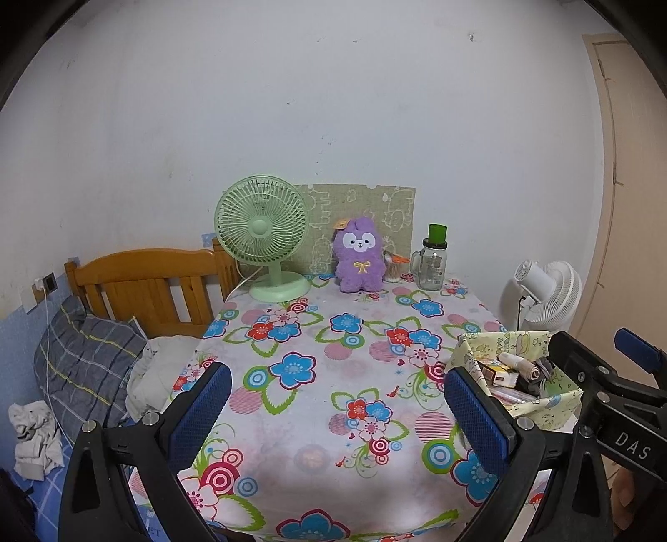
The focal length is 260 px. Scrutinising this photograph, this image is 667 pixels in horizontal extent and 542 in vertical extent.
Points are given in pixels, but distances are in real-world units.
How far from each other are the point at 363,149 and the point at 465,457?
762mm

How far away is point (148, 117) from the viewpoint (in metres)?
0.538

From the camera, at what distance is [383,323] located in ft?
1.847

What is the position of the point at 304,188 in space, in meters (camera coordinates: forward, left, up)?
(0.711, 0.094, 0.303)

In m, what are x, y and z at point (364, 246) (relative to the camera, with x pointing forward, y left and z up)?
(0.694, -0.076, 0.124)

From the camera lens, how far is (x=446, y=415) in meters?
0.330

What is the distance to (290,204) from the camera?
525 millimetres

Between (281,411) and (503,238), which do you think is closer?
(281,411)

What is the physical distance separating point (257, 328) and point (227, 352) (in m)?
0.097

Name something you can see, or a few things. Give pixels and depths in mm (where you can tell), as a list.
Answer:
- flowered table (334, 375): 421 mm
- grey pillow (84, 359)
- patterned board (359, 209): 746 mm
- green desk fan (263, 234): 533 mm
- green lid (437, 233): 649 mm
- purple plush toy (359, 259): 684 mm

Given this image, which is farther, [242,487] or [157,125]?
[157,125]

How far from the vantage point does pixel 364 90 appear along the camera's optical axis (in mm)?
580

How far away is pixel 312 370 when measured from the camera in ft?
1.424

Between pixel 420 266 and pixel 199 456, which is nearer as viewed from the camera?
pixel 199 456

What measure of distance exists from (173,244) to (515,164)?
124.3 centimetres

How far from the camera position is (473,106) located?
58.9cm

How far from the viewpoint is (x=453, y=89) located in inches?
22.22

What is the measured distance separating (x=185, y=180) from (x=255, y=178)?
37.1 centimetres
